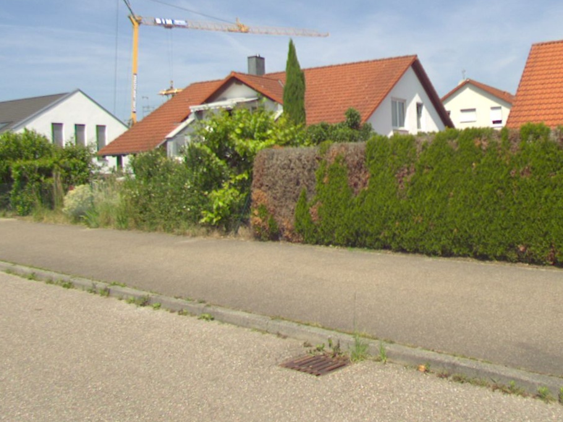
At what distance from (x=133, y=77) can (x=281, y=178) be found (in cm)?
4919

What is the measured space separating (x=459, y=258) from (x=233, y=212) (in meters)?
5.09

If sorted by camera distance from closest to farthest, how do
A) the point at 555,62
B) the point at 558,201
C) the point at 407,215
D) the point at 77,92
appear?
the point at 558,201
the point at 407,215
the point at 555,62
the point at 77,92

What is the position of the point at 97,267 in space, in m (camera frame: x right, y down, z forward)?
(-2.72, 0.81, 9.69)

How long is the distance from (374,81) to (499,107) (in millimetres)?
20531

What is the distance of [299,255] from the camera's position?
9434 mm

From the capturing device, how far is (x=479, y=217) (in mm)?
8004

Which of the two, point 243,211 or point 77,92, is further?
point 77,92

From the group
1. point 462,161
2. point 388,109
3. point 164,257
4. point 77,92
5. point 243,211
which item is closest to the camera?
point 462,161

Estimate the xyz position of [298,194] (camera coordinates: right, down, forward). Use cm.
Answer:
(31, -28, 1072)

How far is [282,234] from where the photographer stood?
1119 centimetres

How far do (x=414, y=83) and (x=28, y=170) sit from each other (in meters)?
16.4

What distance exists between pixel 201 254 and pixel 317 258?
6.99ft

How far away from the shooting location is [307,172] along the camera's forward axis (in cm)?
1051

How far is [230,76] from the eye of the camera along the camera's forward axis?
88.4 ft

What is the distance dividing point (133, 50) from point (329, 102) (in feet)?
120

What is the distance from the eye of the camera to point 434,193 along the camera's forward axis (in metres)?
8.52

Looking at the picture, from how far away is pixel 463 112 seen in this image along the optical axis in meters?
43.9

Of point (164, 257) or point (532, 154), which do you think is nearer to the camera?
point (532, 154)

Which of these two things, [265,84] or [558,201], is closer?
[558,201]

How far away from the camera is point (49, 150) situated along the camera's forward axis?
69.5 feet

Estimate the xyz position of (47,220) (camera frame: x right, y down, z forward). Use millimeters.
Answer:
(-6267, 213, 17511)

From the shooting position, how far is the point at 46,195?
19.8m
